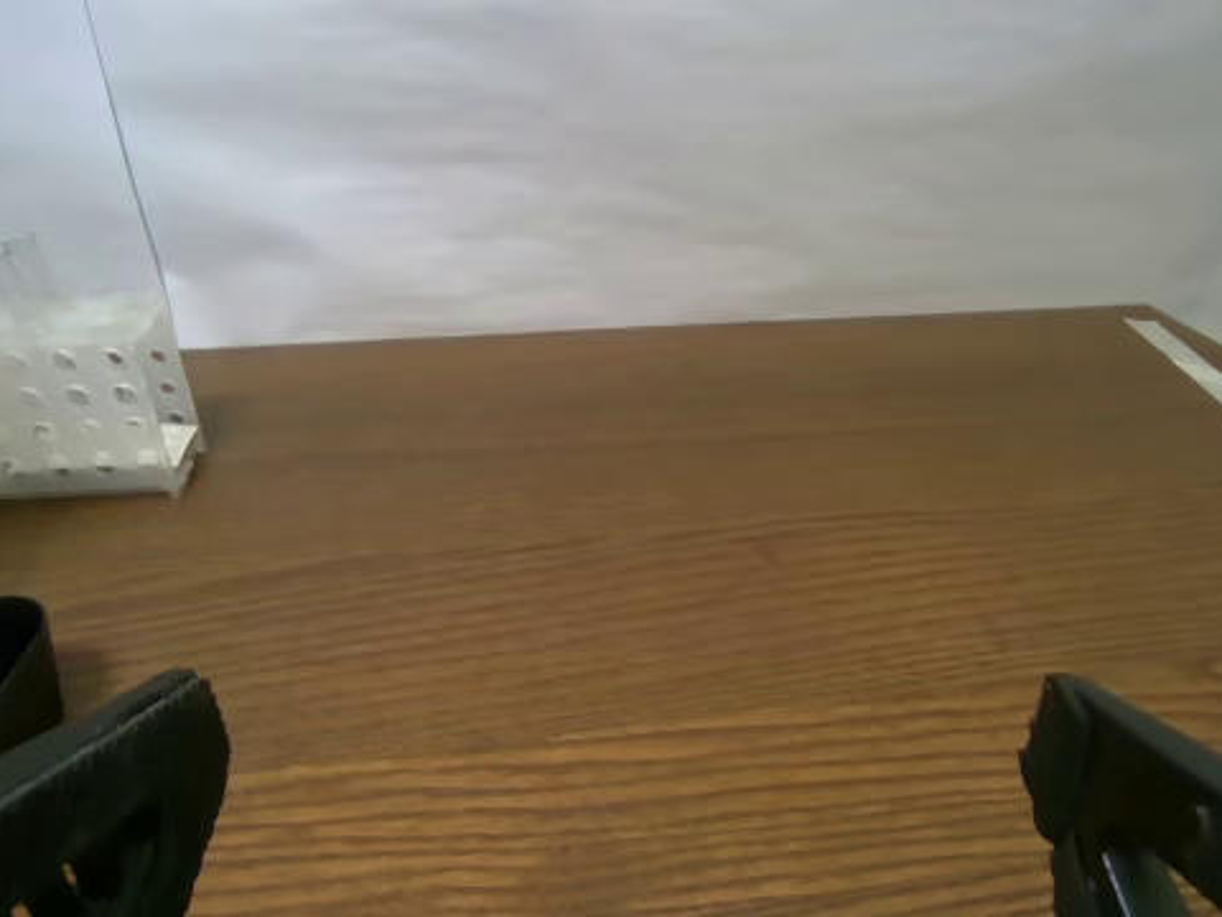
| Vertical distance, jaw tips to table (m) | 0.177 |
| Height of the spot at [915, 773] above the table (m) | 0.000 |
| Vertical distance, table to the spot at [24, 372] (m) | 0.073 |
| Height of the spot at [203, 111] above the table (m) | 0.161 |
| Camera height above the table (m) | 0.256 |
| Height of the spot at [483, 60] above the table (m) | 0.190 |
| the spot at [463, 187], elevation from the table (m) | 0.110 |
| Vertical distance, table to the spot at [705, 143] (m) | 0.138 |
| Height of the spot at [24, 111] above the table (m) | 0.162 |
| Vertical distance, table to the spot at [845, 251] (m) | 0.057 |
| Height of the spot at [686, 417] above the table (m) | 0.000 |
